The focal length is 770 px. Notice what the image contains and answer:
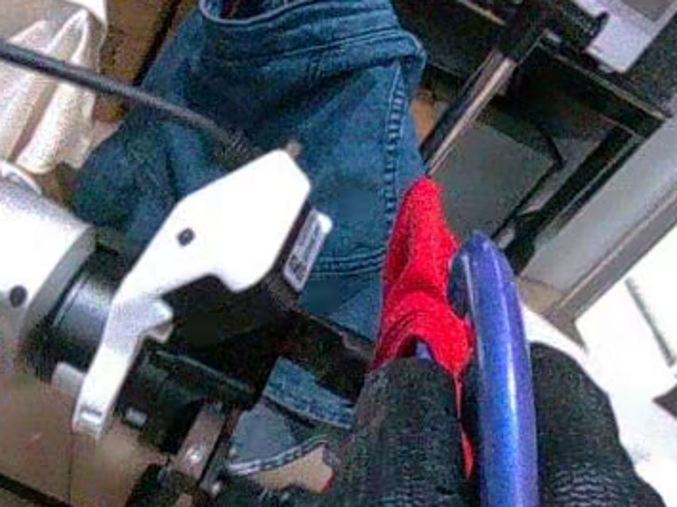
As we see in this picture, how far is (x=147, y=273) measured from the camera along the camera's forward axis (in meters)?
0.23

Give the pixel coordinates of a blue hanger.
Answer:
(502,429)

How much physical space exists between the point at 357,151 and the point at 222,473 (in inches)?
13.31

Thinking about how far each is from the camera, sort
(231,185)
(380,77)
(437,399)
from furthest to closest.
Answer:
1. (380,77)
2. (231,185)
3. (437,399)

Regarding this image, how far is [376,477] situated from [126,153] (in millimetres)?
701

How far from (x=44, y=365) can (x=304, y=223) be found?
0.341ft

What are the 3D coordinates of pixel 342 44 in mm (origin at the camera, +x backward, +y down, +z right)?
(-565, -148, 3)

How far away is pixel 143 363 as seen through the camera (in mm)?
247

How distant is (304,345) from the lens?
264mm

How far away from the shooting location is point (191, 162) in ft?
2.16

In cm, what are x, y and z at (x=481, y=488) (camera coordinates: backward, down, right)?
(-6.4, 2.0, 1.2)

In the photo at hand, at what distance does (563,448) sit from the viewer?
6.8cm

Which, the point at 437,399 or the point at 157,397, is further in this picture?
the point at 157,397

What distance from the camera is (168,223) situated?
0.23 m

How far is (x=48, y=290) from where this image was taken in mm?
248

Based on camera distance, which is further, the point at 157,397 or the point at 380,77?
the point at 380,77

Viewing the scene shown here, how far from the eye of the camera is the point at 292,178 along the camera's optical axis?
0.23m

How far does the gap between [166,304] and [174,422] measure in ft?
0.17
